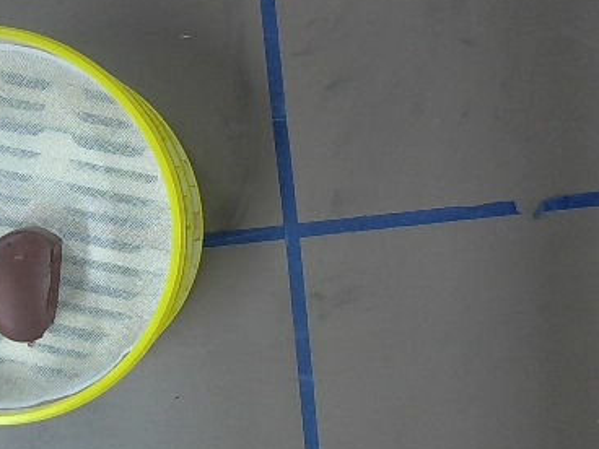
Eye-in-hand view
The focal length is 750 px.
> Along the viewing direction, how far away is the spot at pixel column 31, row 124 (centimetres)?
42.8 cm
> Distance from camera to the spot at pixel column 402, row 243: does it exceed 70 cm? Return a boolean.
false
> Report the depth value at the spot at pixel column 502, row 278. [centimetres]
53.2 cm
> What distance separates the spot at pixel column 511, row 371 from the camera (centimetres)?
53.5 cm
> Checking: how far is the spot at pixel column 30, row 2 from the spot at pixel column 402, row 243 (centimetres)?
30.6 cm
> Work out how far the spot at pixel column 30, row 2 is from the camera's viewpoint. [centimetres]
51.1 cm
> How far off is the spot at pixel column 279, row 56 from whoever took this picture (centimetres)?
51.9 cm
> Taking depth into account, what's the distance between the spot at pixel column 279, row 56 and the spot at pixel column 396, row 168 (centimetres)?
11.1 cm
